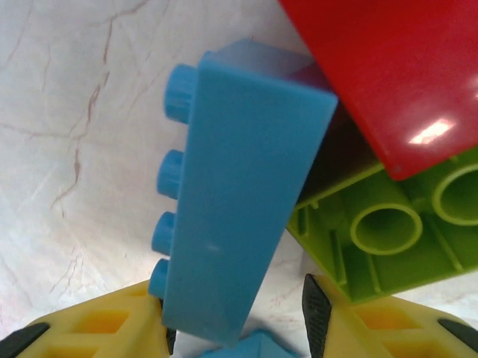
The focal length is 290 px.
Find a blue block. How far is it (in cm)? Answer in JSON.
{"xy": [256, 104], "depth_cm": 4.3}
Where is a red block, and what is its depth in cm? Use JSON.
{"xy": [397, 59], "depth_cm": 3.7}
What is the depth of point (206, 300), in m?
0.07
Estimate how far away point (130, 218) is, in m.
0.10
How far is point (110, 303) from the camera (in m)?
0.07
